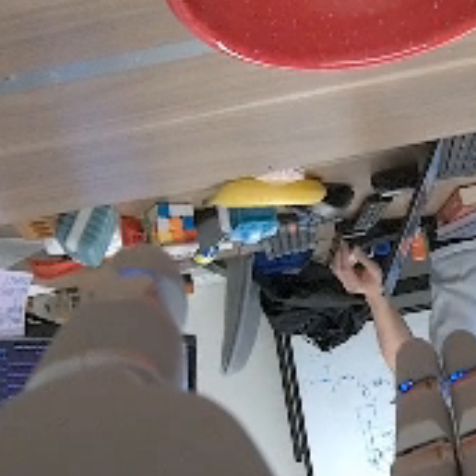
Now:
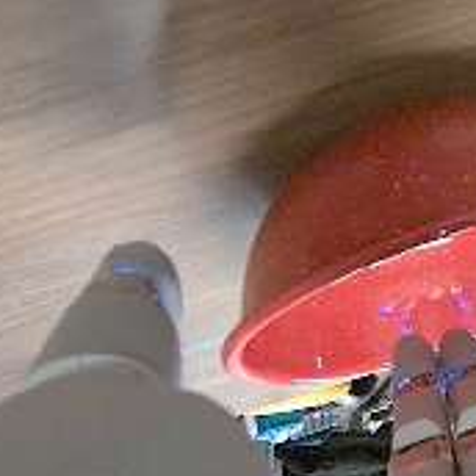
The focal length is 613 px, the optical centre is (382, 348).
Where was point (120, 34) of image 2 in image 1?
out of view
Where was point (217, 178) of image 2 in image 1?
out of view
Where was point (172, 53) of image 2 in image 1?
out of view
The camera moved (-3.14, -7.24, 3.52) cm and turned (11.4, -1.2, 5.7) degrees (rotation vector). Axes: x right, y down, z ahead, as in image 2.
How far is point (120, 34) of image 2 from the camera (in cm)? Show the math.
In image 1: out of view, so can't triangulate
Depth ≈ 13.6 cm
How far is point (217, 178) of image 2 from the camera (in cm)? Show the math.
In image 1: out of view, so can't triangulate
Depth ≈ 20.1 cm
